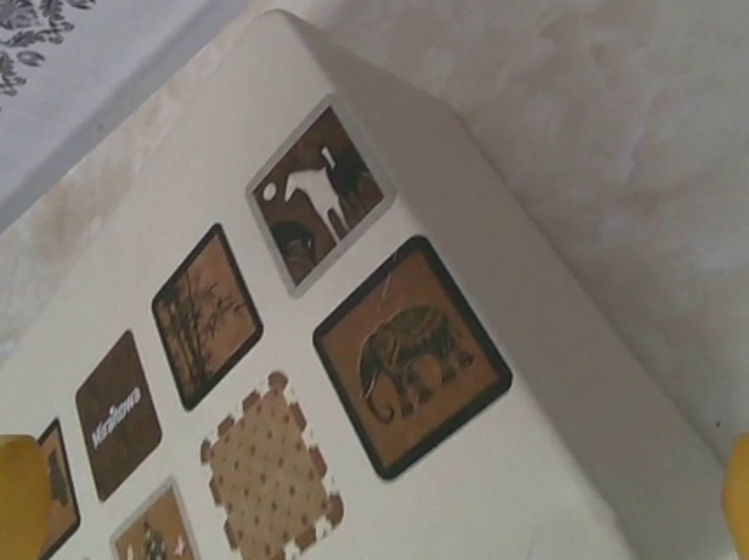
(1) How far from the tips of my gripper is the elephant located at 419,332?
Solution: 5.3 cm
